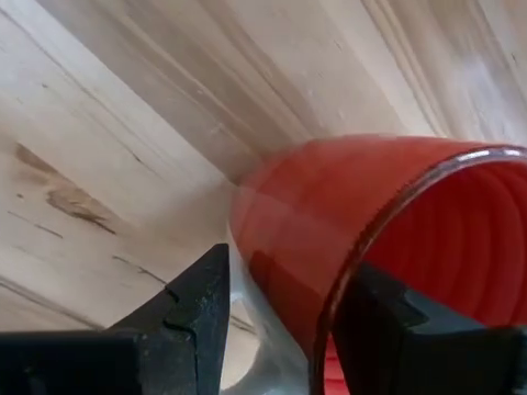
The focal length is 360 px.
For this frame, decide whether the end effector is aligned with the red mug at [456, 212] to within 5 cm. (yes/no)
No
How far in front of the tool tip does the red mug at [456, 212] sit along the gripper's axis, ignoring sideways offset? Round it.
3 cm
